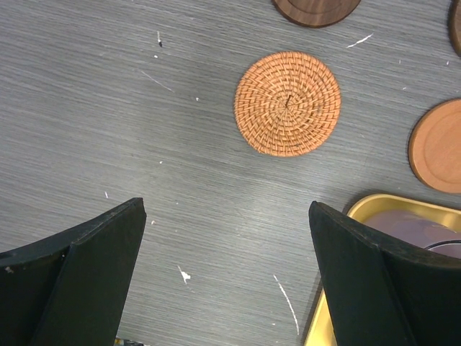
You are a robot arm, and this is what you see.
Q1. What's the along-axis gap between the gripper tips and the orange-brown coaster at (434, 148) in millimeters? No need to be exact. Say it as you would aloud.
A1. one hundred seven millimetres

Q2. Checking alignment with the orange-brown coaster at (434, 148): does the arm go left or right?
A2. right

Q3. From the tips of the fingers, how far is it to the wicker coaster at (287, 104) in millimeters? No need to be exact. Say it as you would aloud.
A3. one hundred fifty-one millimetres

